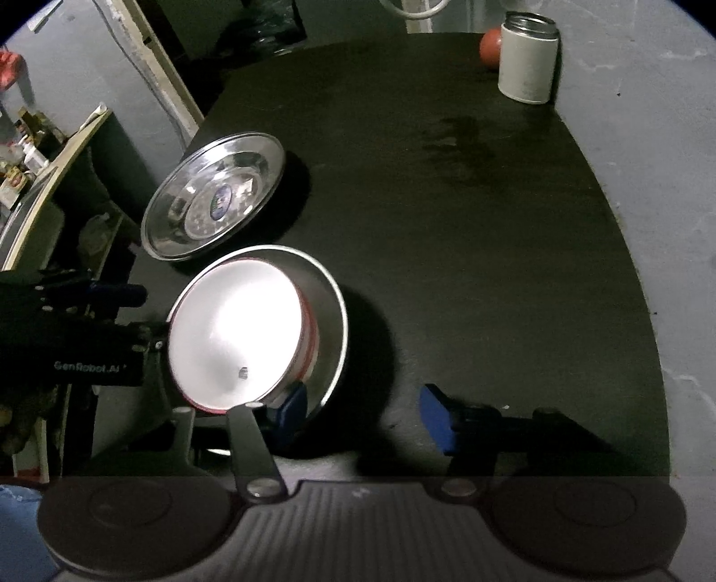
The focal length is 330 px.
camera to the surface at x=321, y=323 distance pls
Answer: Approximately 16.7 cm.
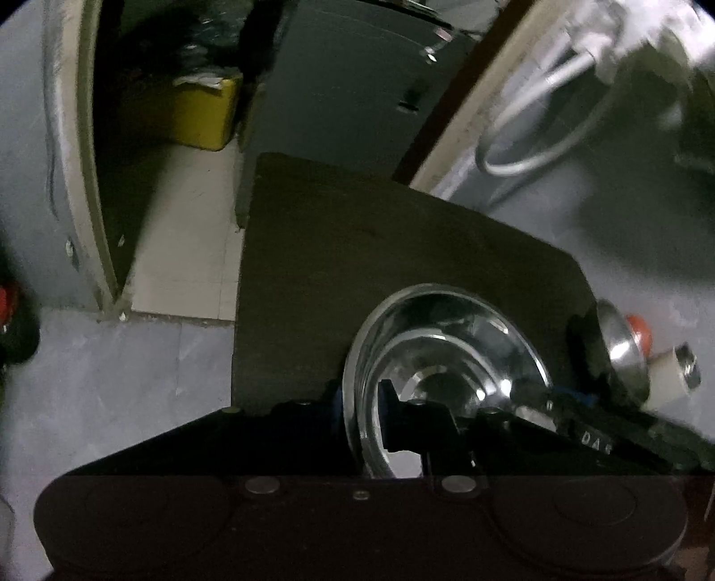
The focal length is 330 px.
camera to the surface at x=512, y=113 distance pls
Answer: Approximately 36.3 cm.
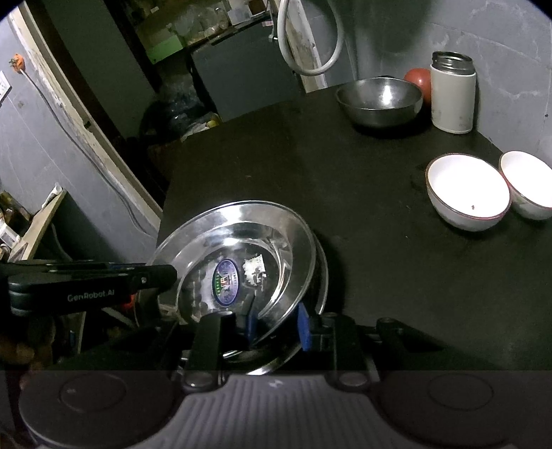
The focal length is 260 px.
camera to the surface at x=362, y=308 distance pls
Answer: Approximately 19.4 cm.
